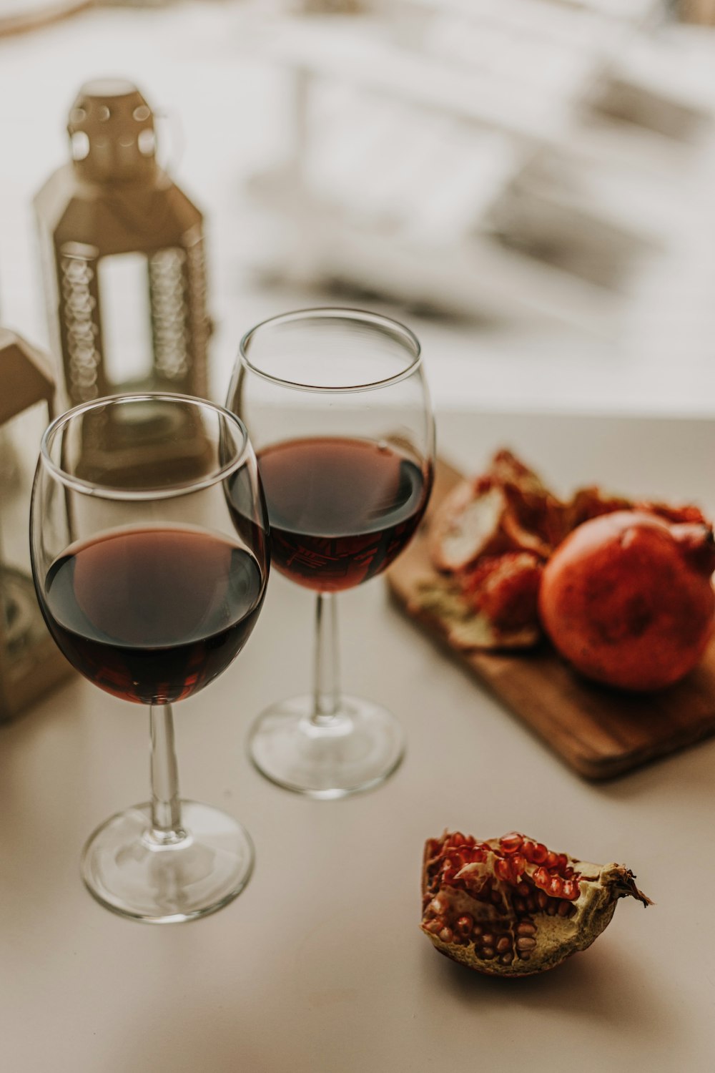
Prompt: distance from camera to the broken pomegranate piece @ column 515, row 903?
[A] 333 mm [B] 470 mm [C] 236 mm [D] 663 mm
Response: D

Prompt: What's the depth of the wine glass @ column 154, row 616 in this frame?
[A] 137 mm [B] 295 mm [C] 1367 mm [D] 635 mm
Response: D

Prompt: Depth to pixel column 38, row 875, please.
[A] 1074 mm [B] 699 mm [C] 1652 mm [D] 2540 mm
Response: B

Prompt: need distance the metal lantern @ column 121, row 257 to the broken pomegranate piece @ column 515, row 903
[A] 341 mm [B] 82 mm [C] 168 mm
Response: A

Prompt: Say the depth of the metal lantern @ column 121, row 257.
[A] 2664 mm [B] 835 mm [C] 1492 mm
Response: B

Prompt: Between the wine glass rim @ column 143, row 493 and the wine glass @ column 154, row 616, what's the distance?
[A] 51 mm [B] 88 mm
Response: A

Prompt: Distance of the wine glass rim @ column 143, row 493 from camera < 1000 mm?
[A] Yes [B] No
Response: A

